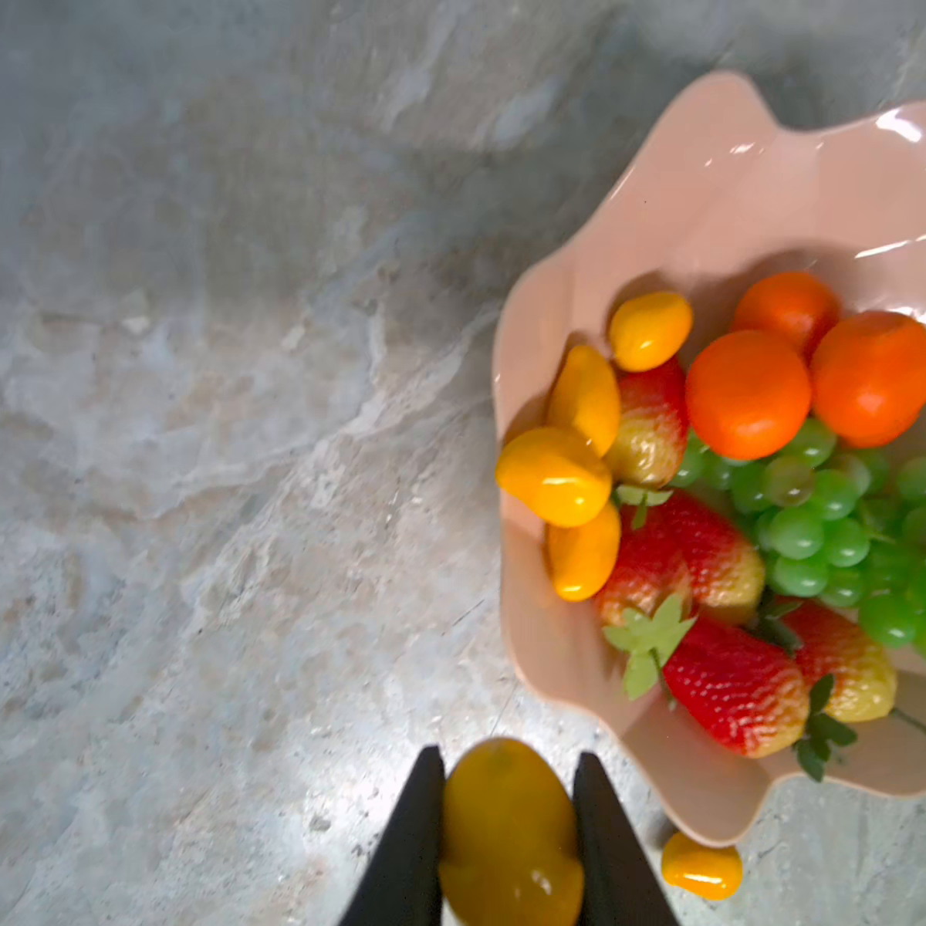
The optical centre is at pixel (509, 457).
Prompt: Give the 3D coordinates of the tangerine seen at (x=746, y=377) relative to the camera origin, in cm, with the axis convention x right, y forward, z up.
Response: (8.8, 18.6, 3.2)

